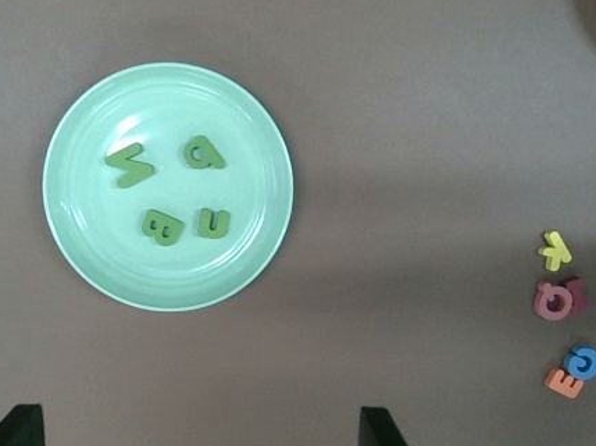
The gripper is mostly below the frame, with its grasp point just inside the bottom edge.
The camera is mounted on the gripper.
Q1. The green plate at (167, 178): lateral and vertical shift needed to align the TCP? (in inches)
A1. Left 1.8 inches / up 3.3 inches.

Q2. Compute the distance along the gripper's forward axis from the finger tips to the green plate. (in inches)
A2. Approximately 11.6 inches.

